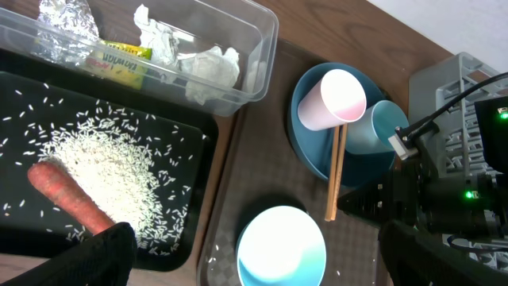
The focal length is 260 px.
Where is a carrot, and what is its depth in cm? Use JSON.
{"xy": [53, 183], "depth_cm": 26.2}
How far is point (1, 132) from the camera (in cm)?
27.5
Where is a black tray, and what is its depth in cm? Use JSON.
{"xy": [25, 71], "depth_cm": 29.3}
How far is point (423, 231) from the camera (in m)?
0.25
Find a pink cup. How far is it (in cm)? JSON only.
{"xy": [332, 106], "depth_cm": 35.4}
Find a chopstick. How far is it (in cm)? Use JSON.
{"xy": [337, 157], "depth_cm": 37.6}
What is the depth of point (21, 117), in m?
0.28
